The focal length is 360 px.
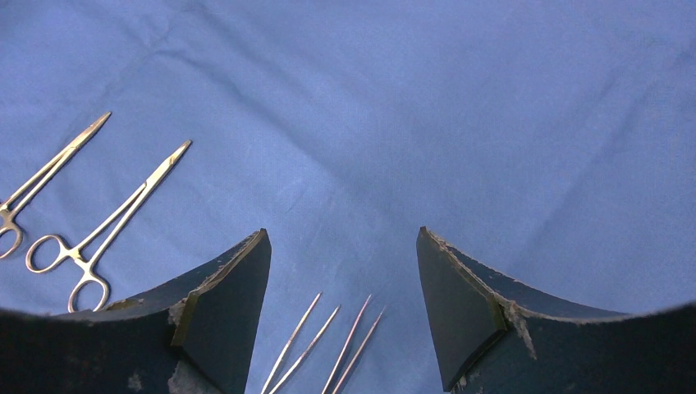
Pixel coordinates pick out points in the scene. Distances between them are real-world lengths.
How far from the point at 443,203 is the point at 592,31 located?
173 millimetres

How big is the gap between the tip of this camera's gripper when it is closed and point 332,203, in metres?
0.096

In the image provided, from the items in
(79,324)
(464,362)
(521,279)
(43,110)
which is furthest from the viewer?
(43,110)

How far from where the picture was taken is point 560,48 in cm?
25.8

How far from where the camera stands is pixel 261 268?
0.133m

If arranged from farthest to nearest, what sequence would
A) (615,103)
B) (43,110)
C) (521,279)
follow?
1. (43,110)
2. (615,103)
3. (521,279)

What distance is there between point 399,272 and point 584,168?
14.4 cm

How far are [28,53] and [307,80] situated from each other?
0.231 metres

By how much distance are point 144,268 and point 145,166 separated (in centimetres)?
7.4

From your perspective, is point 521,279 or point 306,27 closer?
point 521,279

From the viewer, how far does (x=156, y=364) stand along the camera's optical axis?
0.061m

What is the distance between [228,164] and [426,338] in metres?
0.179

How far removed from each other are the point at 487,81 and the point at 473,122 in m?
0.034

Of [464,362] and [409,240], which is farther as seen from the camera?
[409,240]

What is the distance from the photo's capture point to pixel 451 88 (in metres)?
0.257

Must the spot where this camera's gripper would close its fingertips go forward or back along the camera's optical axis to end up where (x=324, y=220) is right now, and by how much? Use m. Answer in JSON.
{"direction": "forward", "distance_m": 0.093}

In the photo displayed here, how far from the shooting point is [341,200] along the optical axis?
0.245 m

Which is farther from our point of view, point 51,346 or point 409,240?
point 409,240

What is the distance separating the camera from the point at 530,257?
228mm

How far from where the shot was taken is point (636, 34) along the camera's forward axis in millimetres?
256

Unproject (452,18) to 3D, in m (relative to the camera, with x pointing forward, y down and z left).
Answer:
(0.269, -0.137, -0.081)

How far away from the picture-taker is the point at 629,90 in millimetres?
247

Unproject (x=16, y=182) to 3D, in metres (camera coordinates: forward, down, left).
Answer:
(0.262, -0.012, 0.246)

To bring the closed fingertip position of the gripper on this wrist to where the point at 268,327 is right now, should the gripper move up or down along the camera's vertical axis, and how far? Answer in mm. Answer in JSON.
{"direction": "down", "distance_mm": 67}

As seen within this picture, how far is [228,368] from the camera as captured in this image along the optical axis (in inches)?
3.80

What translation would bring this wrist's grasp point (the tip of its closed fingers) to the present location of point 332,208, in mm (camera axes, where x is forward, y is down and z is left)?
(94, -10, 8)

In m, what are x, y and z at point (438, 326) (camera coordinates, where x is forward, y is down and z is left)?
(0.116, 0.042, -0.030)
